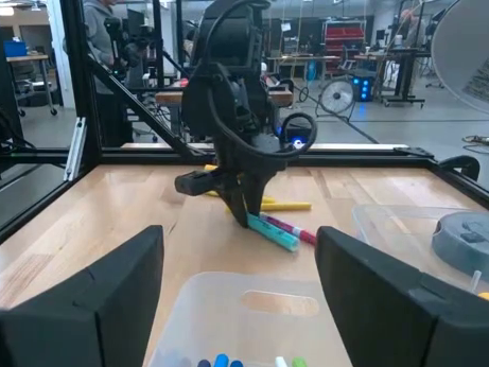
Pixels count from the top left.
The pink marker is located 384 mm from the end effector's fingertips.
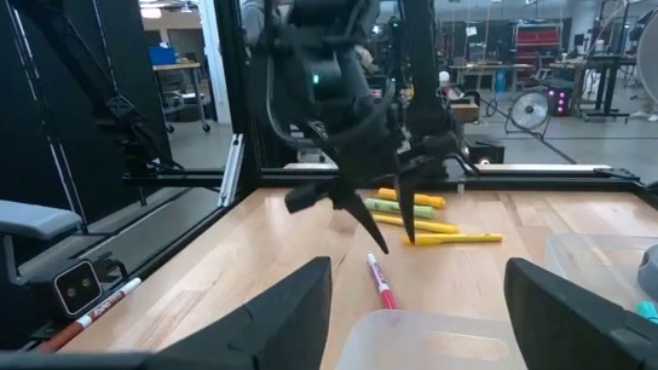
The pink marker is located 333 mm from the end effector's fingertips.
